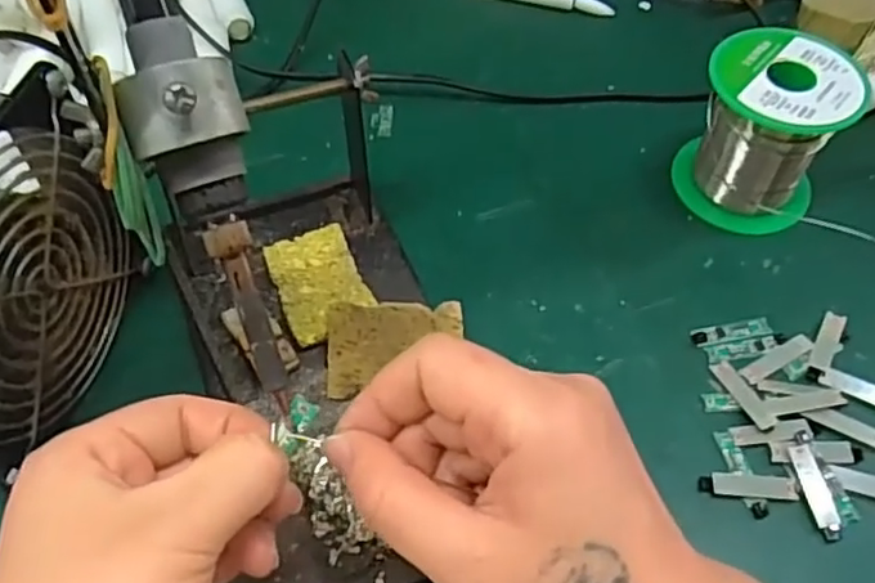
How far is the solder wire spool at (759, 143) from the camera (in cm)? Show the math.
Endpoints: (806, 33), (735, 233)
Actual size ~ 10.0 cm
Apparent size = sqrt((806 - 735)**2 + (233 - 33)**2) = 212 px
Focal length ~ 760 px
Depth = focal length * actual size / apparent size = 760 * 10.0 / 212 = 35.8 cm
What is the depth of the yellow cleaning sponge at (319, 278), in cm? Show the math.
Endpoints: (282, 239), (324, 341)
Actual size ~ 4.8 cm
Apparent size = sqrt((324 - 282)**2 + (341 - 239)**2) = 110 px
Depth = focal length * actual size / apparent size = 760 * 4.8 / 110 = 33.2 cm
